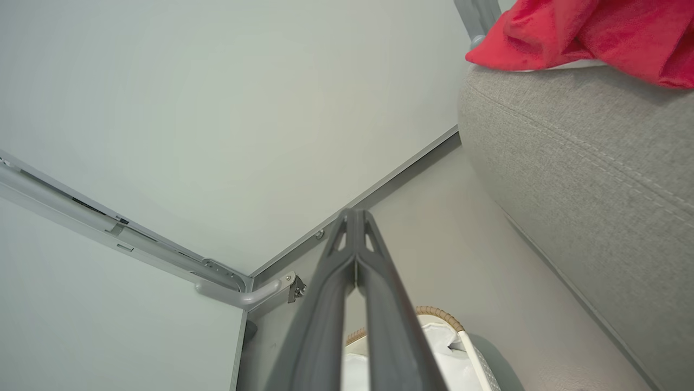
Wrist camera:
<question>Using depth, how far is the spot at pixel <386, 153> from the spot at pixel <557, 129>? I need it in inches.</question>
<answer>19.9 inches</answer>
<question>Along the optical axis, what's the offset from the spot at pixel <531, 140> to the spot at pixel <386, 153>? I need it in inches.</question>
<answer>18.6 inches</answer>
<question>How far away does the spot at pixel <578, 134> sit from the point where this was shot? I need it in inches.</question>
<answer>7.8 inches</answer>
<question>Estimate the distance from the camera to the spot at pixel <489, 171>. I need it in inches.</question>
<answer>13.4 inches</answer>
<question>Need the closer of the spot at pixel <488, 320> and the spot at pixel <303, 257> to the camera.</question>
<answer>the spot at pixel <488, 320></answer>
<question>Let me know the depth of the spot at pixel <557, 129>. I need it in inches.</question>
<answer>8.5 inches</answer>
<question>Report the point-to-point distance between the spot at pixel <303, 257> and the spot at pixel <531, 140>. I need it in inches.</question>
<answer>31.5 inches</answer>
